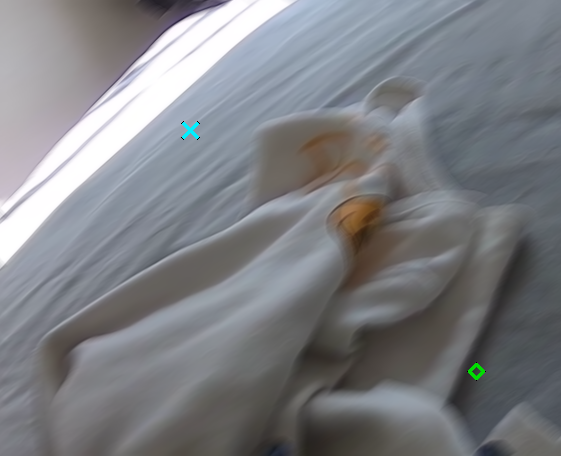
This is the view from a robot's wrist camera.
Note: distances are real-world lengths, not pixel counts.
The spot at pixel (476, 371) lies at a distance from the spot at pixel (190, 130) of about 58 centimeters.
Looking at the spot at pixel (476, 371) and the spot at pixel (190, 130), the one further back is the spot at pixel (190, 130).
